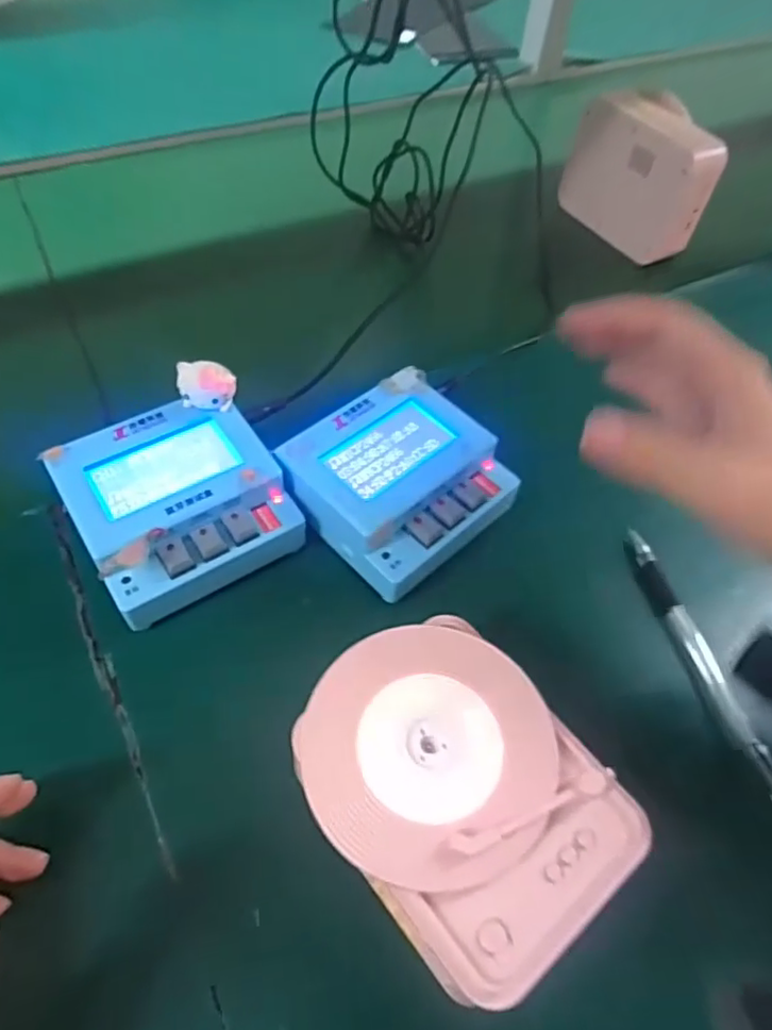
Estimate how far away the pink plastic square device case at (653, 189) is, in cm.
56.0
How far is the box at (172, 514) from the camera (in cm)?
34.2
